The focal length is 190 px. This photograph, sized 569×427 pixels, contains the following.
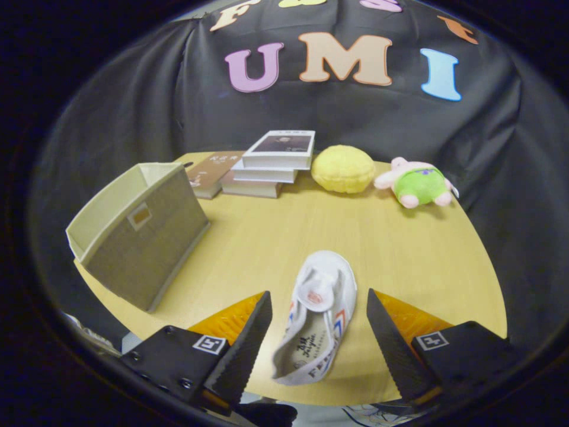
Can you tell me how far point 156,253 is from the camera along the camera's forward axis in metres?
0.29

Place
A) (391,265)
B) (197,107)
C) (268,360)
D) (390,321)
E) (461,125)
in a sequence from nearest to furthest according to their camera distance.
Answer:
(390,321)
(268,360)
(391,265)
(461,125)
(197,107)

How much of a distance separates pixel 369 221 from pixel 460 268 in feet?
0.81

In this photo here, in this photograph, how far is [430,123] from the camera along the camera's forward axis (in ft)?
1.77

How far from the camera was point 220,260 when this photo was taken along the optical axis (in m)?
0.37

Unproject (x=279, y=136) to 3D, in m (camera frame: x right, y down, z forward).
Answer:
(-0.027, -0.300, 0.614)

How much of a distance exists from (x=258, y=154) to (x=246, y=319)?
0.45 meters

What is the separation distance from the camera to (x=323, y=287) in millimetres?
247

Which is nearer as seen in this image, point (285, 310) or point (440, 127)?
point (285, 310)

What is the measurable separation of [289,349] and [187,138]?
47.35 inches

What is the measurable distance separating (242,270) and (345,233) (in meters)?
0.23

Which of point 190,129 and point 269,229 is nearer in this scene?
point 269,229

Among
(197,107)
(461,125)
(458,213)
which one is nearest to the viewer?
(458,213)

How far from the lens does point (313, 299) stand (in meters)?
0.23

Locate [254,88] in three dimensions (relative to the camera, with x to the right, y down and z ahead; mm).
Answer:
(-175, -663, 718)

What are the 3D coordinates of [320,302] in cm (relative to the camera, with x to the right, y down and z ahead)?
(4.2, 13.2, 22.4)

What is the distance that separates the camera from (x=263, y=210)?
0.47 meters

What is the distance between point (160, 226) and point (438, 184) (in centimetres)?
59.6

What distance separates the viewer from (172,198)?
0.31 meters

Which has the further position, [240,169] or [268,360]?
[240,169]

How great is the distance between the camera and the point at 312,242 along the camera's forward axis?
380 mm

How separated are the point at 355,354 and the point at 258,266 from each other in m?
0.24

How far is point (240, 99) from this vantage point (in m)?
0.77
